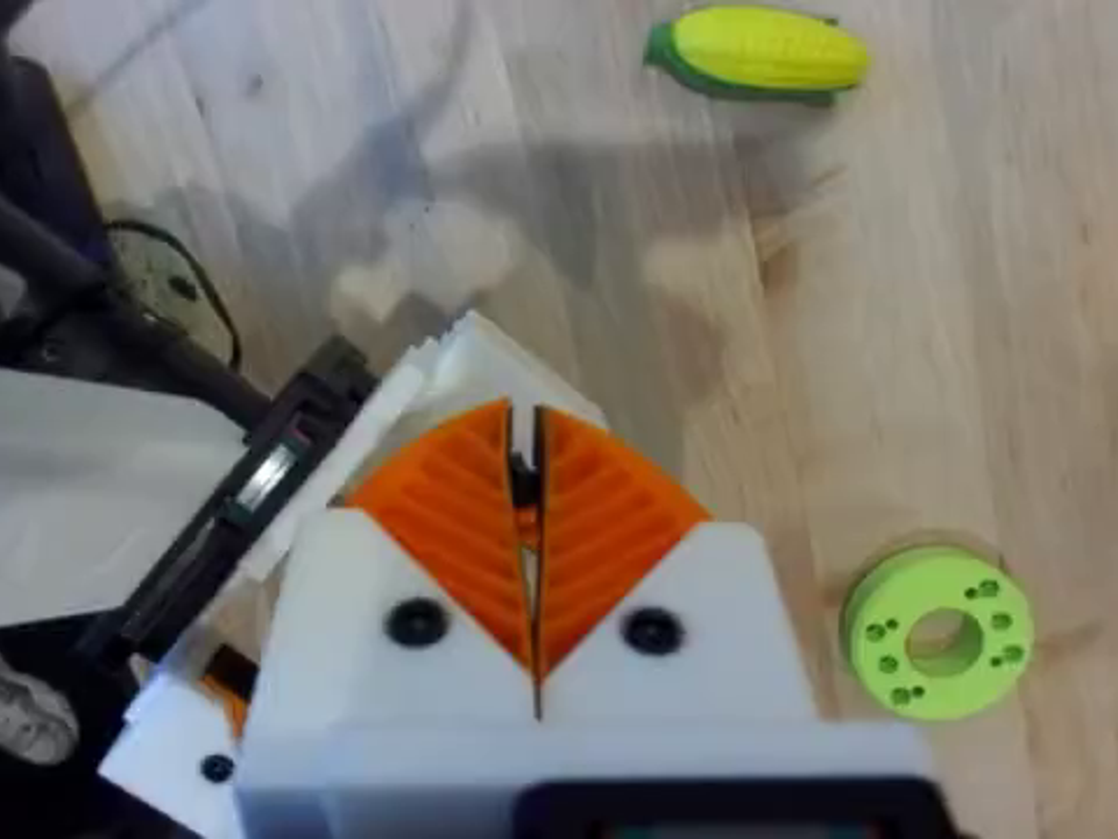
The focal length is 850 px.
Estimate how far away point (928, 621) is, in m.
0.431
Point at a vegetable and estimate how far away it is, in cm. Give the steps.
Pixel: (758, 54)
Edge pixels: (646, 47), (869, 60)
Apparent size = √((869 − 646)² + (60 − 47)²) = 223 px
Real size ≈ 9.1 cm
Depth = focal length × real size / apparent size = 850 × 9.1 / 223 = 34.7 cm
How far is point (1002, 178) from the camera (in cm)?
38.1
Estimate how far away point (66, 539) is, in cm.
18.1
